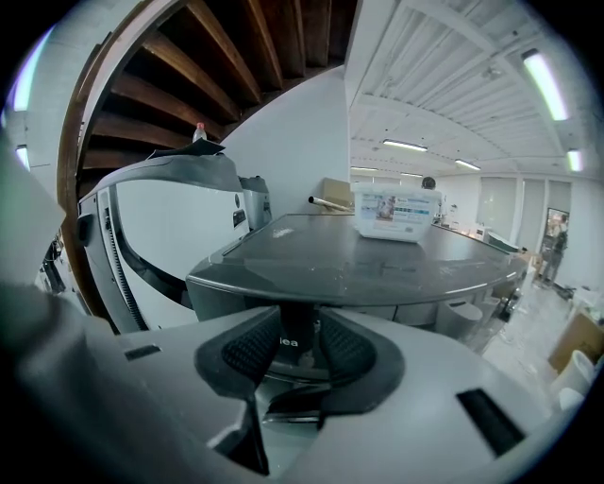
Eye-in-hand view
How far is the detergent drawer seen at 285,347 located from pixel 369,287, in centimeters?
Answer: approx 9.3 cm
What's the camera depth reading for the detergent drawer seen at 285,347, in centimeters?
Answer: The camera is 11.3 cm from the detergent drawer seen at 285,347.
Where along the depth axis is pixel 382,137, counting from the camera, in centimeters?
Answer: It's roughly 289.1 cm from the lens.
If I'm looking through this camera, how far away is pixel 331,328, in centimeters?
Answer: 8.3 cm, roughly.
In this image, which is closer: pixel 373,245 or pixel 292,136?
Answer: Pretty sure it's pixel 373,245.
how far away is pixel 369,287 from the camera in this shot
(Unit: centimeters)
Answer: 11.0 cm.
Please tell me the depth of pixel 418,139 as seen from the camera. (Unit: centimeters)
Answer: Around 249.5 cm.
